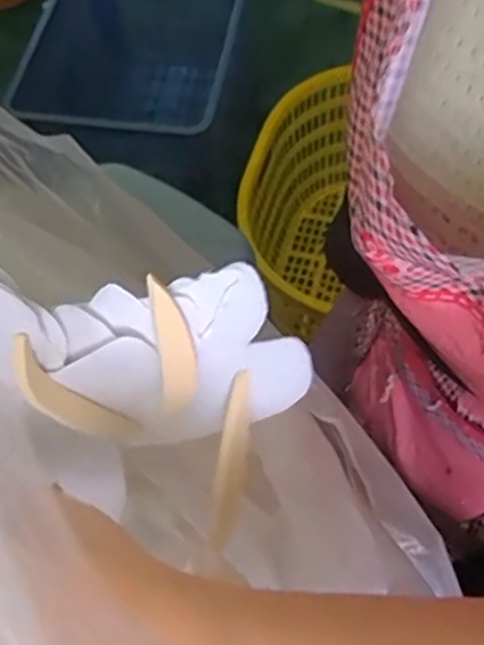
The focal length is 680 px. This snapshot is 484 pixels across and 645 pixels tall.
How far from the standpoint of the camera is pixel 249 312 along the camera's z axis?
0.798 feet

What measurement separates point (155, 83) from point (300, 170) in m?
0.55

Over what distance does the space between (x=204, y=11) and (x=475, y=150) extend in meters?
1.83

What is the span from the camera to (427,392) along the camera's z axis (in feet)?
1.45

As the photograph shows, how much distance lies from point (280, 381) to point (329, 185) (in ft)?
4.46

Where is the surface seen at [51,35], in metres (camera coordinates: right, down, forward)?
(-0.443, -0.667, 1.629)

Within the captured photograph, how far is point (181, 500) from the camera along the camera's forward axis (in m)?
0.33

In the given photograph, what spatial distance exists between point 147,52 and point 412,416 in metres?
1.58

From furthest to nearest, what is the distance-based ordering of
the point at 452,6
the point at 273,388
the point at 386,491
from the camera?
1. the point at 386,491
2. the point at 273,388
3. the point at 452,6

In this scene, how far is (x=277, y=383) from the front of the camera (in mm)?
257

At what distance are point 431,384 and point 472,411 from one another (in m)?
0.03

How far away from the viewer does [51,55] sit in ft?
5.33

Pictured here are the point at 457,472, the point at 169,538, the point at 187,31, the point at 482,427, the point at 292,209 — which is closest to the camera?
the point at 169,538

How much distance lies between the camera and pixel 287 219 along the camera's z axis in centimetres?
152.2

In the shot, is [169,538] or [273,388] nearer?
[273,388]

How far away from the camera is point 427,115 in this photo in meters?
0.25

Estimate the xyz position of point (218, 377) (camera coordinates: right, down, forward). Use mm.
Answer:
(-9, 22, 263)

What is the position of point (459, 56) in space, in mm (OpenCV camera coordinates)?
(74, -90, 230)

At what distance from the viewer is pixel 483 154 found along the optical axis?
24.2cm

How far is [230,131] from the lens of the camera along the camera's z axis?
161.3cm

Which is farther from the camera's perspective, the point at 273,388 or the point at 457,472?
the point at 457,472

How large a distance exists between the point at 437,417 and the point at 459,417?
2.7 cm

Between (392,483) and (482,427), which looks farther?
(482,427)
